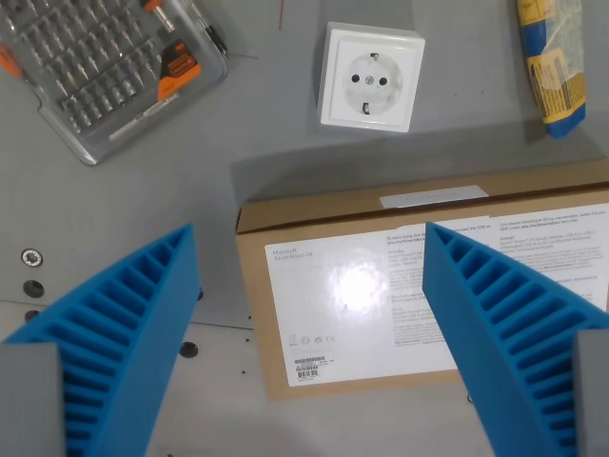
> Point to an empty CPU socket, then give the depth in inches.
I don't see an empty CPU socket.
> Locate a white socket with one point.
x=370, y=78
> does the camera sit more than 26 in from point x=252, y=25
no
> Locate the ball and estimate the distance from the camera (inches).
I can't tell, because I don't see any ball.
> Give a pixel on the brown box, and its distance along the optical axis in inches.
x=404, y=290, 17.0 in
